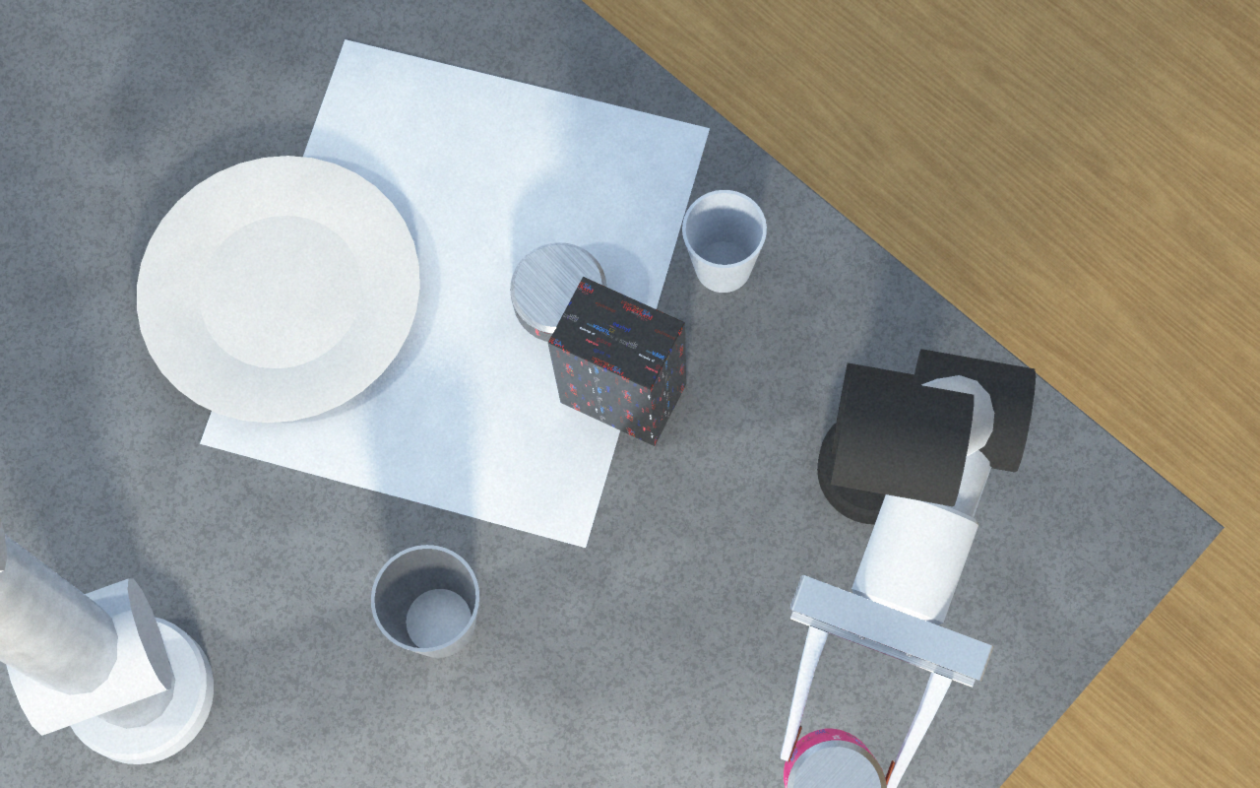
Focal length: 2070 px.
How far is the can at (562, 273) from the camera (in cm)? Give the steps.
True span: about 8.5 cm
Edge pixels: (517, 316), (587, 251)
Span in the image = sqrt((587 - 517)^2 + (316 - 251)^2) = 96 px
Depth = focal length * true span / span in the image = 2070 * 8.5 / 96 = 183.3 cm
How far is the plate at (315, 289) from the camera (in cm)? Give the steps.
True span: about 25.2 cm
Edge pixels: (137, 289), (418, 289)
Span in the image = 418 - 137 = 281 px
Depth = focal length * true span / span in the image = 2070 * 25.2 / 281 = 185.6 cm
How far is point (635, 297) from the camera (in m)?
1.841
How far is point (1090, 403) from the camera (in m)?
2.772
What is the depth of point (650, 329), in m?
1.661
